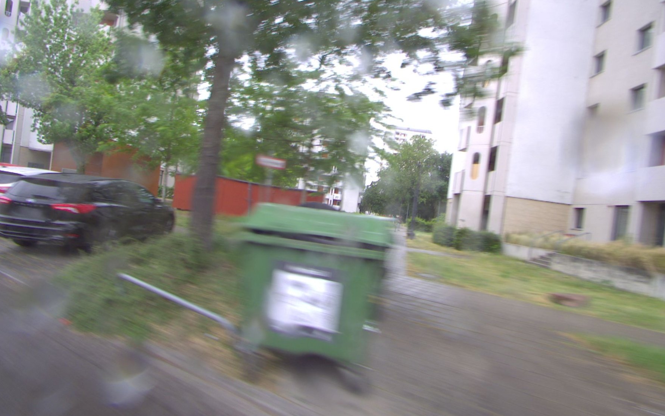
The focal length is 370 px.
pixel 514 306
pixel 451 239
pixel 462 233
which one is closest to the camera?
pixel 514 306

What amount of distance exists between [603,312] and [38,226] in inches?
428

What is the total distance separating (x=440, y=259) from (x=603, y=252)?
5.31 m

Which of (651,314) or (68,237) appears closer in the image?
(68,237)

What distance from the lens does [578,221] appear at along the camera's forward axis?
1992 centimetres

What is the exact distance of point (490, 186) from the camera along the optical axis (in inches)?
824

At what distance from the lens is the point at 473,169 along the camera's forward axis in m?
22.0

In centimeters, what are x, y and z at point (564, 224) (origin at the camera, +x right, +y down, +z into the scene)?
(1265, 87, 2023)

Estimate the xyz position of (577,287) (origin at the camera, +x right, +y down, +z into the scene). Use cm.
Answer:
(720, 224, 1090)

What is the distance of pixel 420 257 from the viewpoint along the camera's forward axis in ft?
42.2

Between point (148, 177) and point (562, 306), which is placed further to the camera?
point (148, 177)

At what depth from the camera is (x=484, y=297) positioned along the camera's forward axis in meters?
7.58

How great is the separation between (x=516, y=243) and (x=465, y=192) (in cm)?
453

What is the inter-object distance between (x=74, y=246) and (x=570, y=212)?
72.9 feet

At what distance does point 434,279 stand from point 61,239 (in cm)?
768

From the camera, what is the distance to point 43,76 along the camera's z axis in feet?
59.5

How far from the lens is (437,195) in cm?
7829

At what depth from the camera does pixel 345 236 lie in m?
2.98

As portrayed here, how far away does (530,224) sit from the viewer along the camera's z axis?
66.4 ft

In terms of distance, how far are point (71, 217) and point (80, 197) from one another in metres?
0.38

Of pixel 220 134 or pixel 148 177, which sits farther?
pixel 148 177

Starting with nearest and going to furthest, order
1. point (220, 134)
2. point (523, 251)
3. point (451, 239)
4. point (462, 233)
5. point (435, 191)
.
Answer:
1. point (220, 134)
2. point (523, 251)
3. point (462, 233)
4. point (451, 239)
5. point (435, 191)

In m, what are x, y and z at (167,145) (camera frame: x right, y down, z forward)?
(-7.49, -2.74, 16.63)
